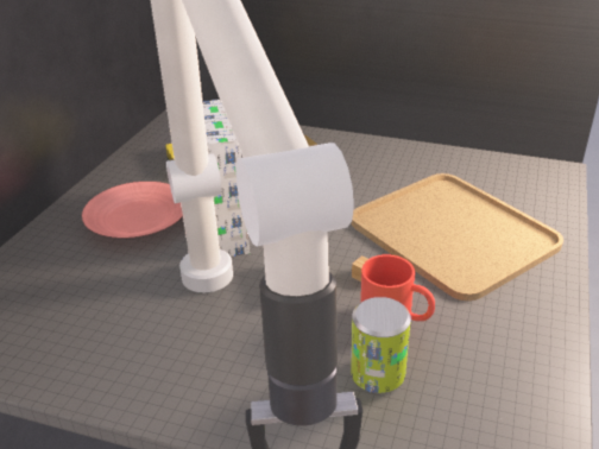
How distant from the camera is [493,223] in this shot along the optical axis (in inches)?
46.41

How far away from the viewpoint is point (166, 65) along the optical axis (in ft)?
2.776

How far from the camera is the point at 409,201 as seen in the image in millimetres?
1249

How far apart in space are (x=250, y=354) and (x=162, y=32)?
443 millimetres

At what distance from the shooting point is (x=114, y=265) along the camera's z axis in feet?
3.653

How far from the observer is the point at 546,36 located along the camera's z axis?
139.8cm

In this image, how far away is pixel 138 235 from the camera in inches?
45.05

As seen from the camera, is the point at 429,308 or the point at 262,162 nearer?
the point at 262,162

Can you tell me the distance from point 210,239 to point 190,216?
2.02 inches

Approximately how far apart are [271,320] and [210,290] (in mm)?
565

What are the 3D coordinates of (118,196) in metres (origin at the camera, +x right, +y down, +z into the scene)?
(-0.342, -0.052, 1.271)

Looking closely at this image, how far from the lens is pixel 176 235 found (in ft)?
3.872

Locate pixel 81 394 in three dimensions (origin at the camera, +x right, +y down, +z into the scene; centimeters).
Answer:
(-28.7, 22.5, 88.2)

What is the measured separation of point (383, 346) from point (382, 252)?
0.330m

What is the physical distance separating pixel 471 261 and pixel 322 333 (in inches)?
25.77

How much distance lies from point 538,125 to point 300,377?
3.927ft

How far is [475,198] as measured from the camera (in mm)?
1250

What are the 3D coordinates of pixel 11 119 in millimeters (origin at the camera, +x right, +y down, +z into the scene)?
(-485, -177, 1144)

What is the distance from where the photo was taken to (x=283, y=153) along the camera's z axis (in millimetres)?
455
